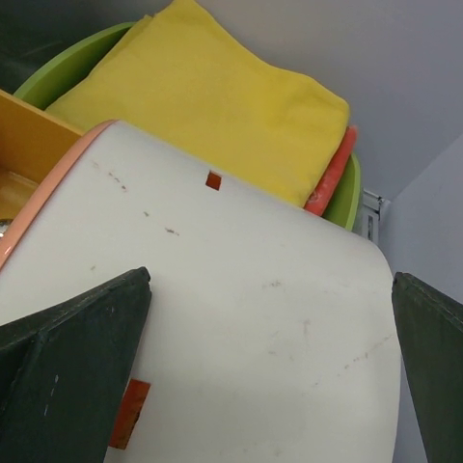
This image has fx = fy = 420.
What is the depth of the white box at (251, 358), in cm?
16.6
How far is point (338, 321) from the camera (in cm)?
19.0
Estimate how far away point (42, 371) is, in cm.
8.6
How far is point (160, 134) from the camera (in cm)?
41.8
